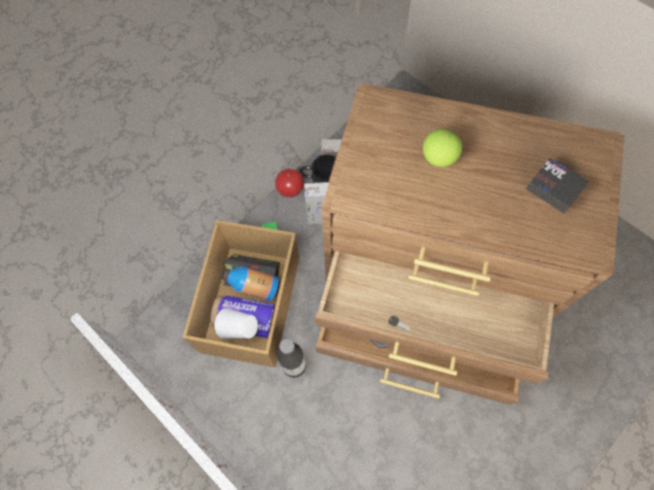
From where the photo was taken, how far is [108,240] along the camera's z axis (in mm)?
2224

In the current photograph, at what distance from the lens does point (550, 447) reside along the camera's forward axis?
51.45 inches

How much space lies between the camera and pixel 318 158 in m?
1.530

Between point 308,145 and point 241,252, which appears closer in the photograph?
point 241,252

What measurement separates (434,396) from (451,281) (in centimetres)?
27.4

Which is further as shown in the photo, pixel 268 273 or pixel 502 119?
pixel 268 273

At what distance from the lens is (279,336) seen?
4.491 feet

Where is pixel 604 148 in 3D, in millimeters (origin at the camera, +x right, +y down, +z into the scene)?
(529, -185, 1079)

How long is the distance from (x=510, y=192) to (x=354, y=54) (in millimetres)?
1723

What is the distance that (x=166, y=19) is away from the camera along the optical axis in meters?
2.674

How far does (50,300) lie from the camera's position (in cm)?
212.7

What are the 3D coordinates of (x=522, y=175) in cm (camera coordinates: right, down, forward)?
(36.7, -13.1, 106.0)

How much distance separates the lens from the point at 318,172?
5.229 feet

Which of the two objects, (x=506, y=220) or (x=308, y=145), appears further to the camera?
(x=308, y=145)

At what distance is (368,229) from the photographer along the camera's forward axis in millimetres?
1052

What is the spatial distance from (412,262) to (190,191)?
4.622 ft

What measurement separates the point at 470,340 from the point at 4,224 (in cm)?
198.9
